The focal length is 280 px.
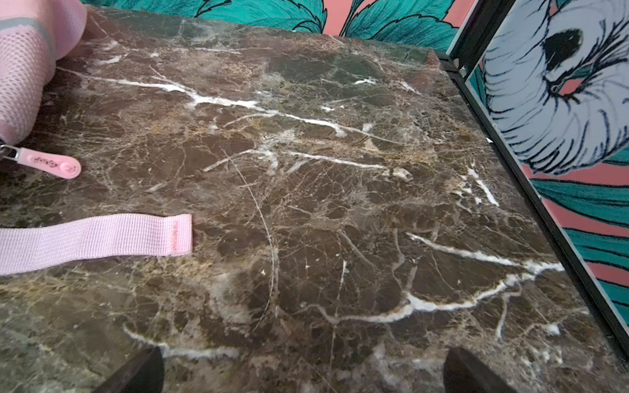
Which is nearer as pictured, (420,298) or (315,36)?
(420,298)

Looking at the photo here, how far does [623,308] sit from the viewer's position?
0.253 metres

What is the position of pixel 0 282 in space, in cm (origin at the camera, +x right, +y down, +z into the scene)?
(-16.8, 4.3, 14.1)

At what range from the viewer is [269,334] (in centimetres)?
15.1

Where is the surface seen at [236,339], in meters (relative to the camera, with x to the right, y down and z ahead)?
(-0.042, 0.071, 0.147)

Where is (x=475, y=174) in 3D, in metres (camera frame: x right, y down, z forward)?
(0.142, -0.018, 0.258)

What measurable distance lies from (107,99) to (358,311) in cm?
25.4

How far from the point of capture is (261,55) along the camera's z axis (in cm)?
30.9

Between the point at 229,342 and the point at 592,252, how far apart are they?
0.333 m

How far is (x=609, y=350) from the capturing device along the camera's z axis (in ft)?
0.599

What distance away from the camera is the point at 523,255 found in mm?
215

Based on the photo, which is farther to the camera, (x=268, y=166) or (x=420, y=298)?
(x=268, y=166)

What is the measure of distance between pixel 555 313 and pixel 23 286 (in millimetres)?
319

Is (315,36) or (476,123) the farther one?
(315,36)

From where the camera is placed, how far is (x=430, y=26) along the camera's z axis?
41.4cm

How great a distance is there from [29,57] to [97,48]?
103 mm

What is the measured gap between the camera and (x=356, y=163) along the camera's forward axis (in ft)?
0.786

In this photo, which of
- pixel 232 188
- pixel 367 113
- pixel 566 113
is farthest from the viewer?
pixel 566 113

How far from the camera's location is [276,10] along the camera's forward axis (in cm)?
37.6

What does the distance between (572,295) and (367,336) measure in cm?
15.4

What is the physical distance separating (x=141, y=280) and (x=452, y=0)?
46.7 cm

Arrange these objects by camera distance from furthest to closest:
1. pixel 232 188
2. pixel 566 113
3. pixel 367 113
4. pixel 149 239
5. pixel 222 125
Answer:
1. pixel 566 113
2. pixel 367 113
3. pixel 222 125
4. pixel 232 188
5. pixel 149 239

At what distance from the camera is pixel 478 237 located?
0.217 meters
